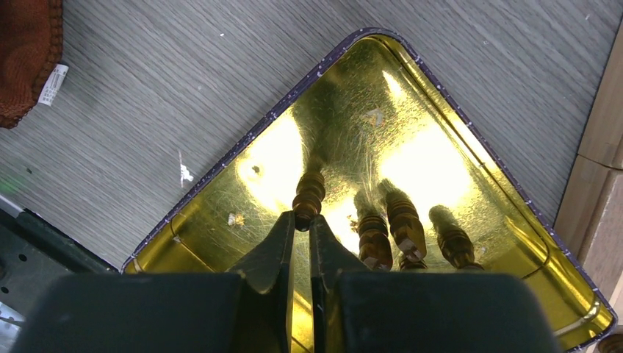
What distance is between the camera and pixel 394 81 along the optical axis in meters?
0.154

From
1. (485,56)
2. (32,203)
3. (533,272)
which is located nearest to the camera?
(485,56)

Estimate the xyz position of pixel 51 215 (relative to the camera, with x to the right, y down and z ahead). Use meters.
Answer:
(-0.176, 0.024, 0.215)

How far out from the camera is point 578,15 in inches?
5.54

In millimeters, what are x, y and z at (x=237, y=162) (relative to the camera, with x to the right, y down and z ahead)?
(-39, -10, 179)

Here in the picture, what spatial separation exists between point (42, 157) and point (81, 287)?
22.2 centimetres

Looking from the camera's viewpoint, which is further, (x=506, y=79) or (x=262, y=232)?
(x=262, y=232)

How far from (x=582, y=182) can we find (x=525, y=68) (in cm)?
6.4

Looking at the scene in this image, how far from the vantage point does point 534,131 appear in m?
0.161

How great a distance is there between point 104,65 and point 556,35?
227 millimetres

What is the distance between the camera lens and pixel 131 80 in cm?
17.4

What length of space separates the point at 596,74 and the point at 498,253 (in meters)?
0.102

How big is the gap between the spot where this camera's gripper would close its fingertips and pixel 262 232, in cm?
5.5

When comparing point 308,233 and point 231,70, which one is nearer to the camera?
point 231,70

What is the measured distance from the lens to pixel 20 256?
0.727ft

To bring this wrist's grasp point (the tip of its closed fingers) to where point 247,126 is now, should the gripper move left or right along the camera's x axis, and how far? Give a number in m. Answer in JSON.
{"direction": "left", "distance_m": 0.031}

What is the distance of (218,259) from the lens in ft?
0.678

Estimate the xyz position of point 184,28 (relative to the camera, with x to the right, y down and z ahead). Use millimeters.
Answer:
(-63, -77, 161)

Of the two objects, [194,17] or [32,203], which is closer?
[194,17]

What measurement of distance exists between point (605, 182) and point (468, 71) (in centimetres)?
8.0

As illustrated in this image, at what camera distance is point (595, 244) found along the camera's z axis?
15.4 cm

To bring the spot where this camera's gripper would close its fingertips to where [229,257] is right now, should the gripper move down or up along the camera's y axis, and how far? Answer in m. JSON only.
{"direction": "down", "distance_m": 0.031}

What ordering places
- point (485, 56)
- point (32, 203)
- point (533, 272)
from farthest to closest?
point (32, 203)
point (533, 272)
point (485, 56)

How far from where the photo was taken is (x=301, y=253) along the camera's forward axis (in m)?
0.199

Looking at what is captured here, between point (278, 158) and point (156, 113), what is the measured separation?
74mm

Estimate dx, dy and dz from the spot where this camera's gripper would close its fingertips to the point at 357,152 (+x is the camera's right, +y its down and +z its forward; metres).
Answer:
(0.030, -0.033, 0.021)

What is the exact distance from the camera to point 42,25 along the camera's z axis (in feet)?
0.536
